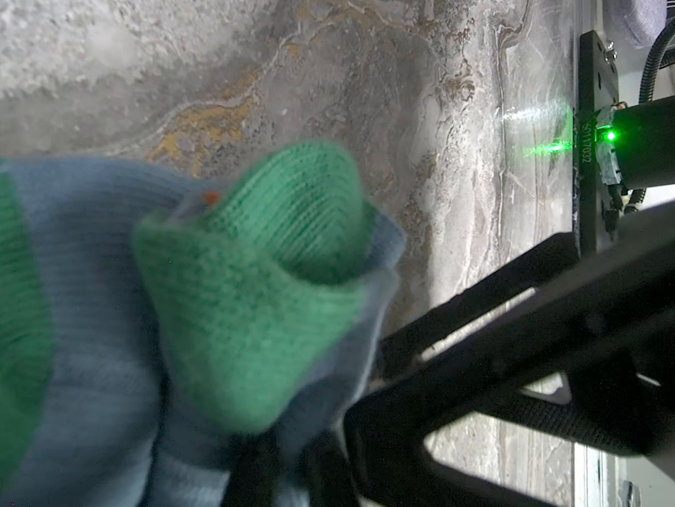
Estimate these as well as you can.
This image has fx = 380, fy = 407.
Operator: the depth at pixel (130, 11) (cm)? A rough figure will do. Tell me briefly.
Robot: The depth is 8 cm.
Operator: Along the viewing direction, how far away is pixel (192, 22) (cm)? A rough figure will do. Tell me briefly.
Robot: 10 cm.
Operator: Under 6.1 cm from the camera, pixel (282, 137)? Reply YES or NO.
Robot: NO
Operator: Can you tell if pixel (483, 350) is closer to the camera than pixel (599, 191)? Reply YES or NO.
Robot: YES
